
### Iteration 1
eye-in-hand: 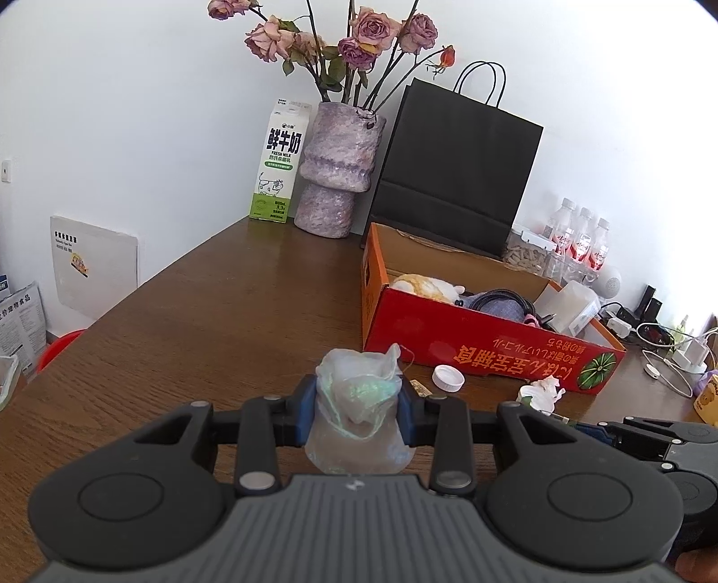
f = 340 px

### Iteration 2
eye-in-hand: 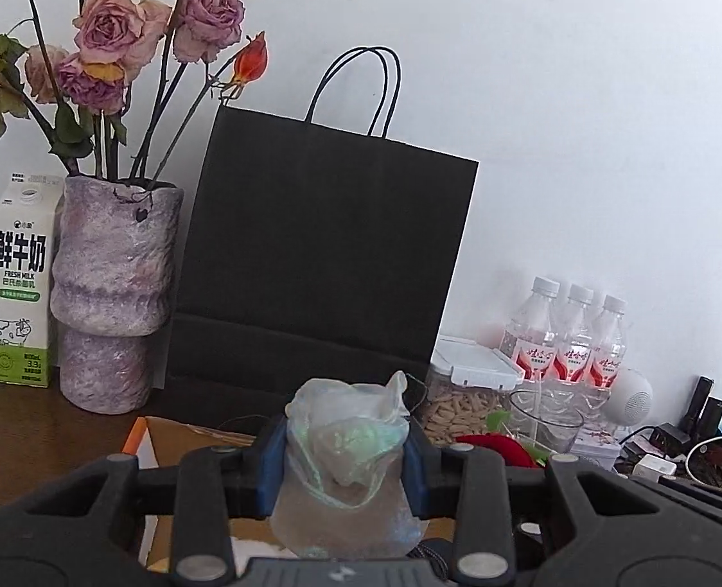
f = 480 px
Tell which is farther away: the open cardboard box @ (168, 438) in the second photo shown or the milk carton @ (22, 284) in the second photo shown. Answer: That's the milk carton.
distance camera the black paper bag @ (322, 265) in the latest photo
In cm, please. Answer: 44.5 cm or so.
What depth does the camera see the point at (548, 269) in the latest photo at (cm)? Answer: It's 59.5 cm away.
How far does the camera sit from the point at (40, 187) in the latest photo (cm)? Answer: About 41.8 cm from the camera.
